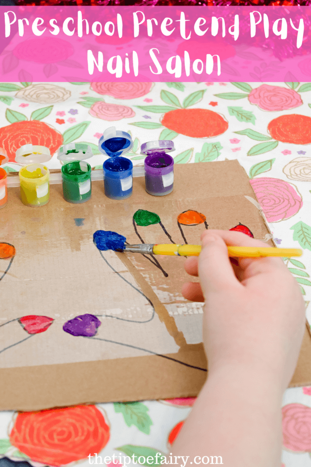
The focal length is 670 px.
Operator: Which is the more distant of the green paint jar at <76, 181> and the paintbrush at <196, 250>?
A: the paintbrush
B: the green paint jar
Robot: B
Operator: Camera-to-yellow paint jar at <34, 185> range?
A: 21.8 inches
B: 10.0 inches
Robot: A
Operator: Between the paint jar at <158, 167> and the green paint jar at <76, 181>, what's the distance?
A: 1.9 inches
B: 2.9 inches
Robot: B
